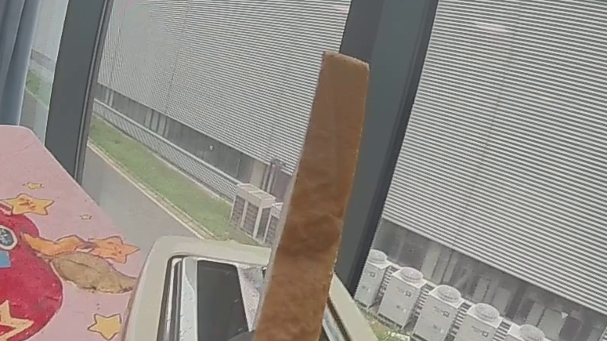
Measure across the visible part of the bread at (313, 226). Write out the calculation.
True size ≈ 1.3 cm
Endpoints: (282, 219), (342, 233)
Size in the image = √((342 − 282)² + (233 − 219)²) = 62 px
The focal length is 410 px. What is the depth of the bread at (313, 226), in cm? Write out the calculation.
Depth = focal length × true size ÷ size in the image = 410 × 1.3 ÷ 62 = 8.6 cm
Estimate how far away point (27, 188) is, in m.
0.645
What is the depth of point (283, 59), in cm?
90.0
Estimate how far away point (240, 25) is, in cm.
101.3
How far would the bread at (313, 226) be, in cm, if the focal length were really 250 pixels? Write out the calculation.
Depth = focal length × true size ÷ size in the image = 250 × 1.3 ÷ 62 = 5.2 cm
